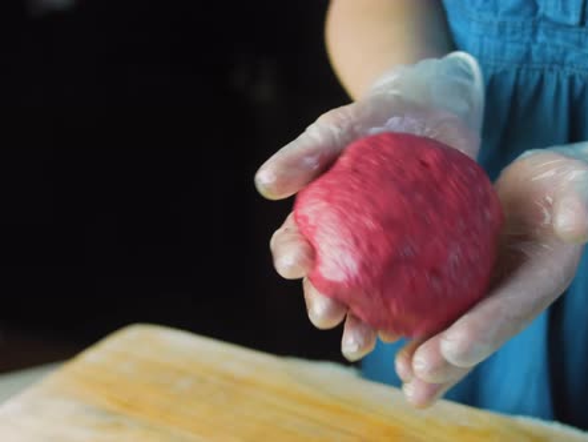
[request] From this photo, how wide is the transparent plastic glove at <325, 140>?
A. 20.7 centimetres
B. 10.5 centimetres
[reply] B
[request] What's the grasp width for the red dough at <401, 232>?
A. 11.1 centimetres
B. 17.4 centimetres
[reply] A
